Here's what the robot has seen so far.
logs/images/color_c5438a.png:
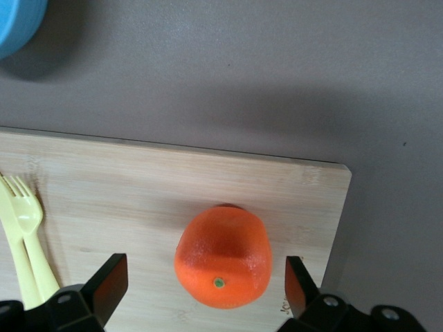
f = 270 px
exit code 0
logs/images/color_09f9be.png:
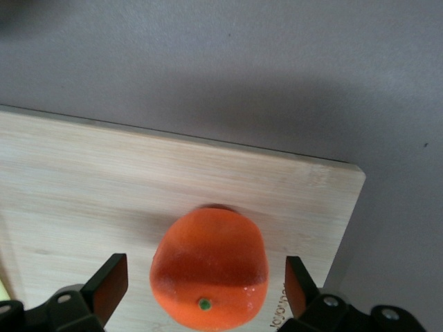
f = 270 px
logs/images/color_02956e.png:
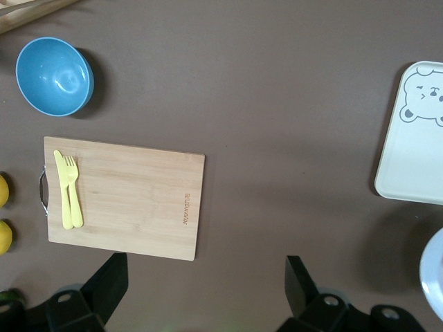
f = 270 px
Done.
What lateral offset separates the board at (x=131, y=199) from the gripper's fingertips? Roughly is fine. left by 18 centimeters
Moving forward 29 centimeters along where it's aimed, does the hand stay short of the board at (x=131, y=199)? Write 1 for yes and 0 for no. 1
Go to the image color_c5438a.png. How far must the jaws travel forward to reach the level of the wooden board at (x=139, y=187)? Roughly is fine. approx. 6 centimeters
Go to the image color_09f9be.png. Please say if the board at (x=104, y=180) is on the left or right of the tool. left
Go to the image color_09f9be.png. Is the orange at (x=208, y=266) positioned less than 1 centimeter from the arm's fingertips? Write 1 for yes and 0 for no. 0
